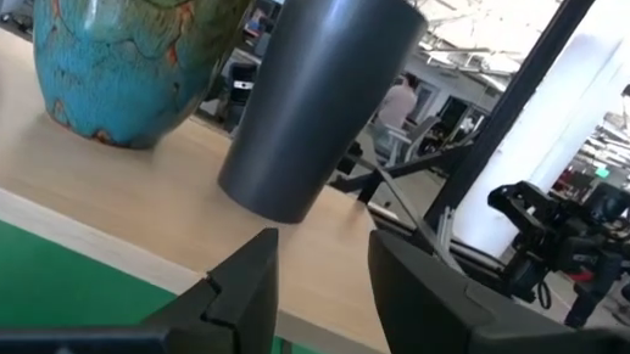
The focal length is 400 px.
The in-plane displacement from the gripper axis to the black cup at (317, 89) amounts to 0.004 metres to the right and 0.028 metres up.
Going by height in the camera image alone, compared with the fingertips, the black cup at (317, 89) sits higher.
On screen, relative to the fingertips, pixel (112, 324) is lower.
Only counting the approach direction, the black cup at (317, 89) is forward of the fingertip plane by 0.111 metres.
